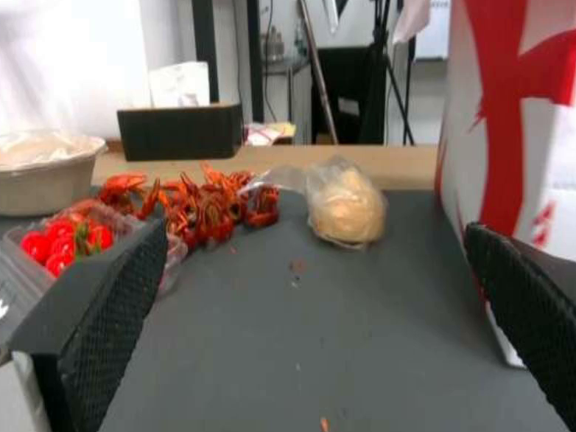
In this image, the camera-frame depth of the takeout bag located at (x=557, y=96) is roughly 193 mm.
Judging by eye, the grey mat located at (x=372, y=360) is 251 mm from the camera.
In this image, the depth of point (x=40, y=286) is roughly 308 mm.
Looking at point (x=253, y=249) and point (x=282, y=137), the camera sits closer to point (x=253, y=249).
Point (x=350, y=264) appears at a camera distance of 359 mm.
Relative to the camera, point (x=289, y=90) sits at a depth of 1841 mm.
